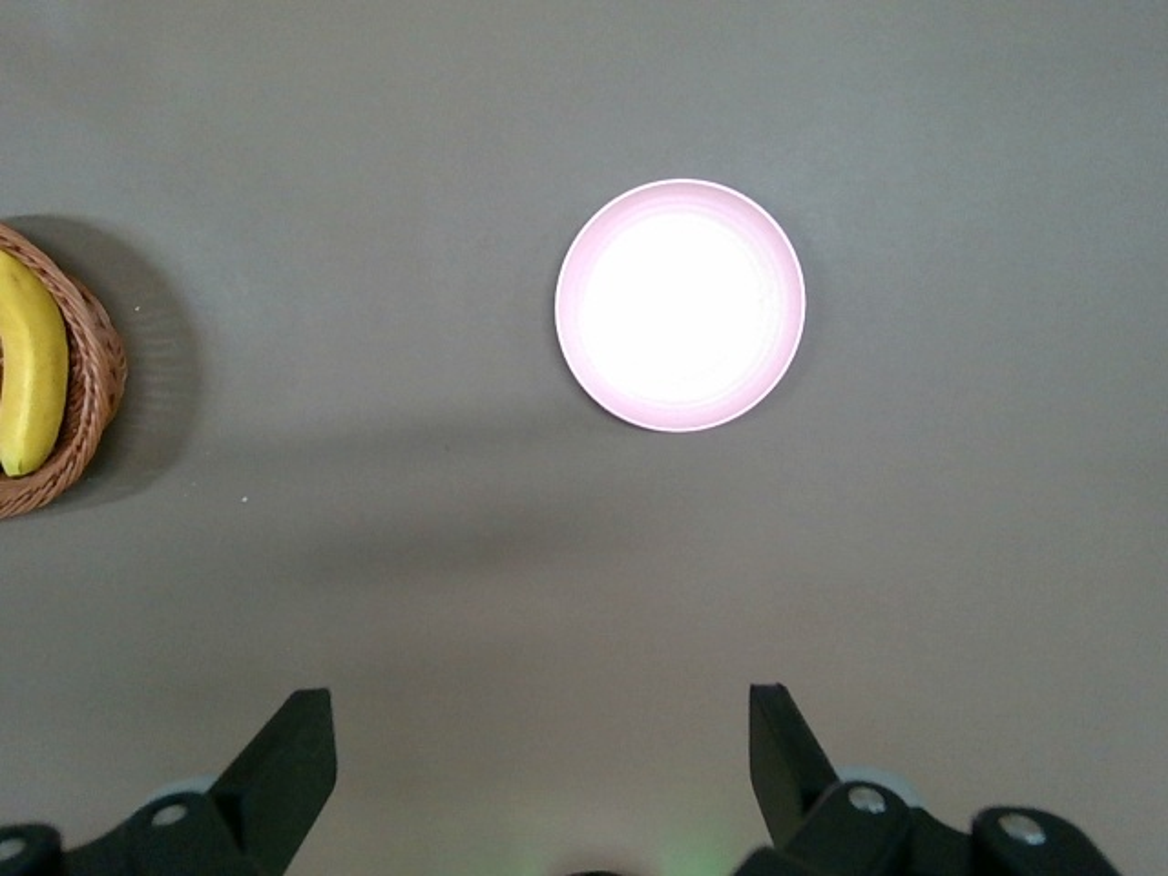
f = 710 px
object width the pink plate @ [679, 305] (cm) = 20
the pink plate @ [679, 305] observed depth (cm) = 57
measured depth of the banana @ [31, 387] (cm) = 56
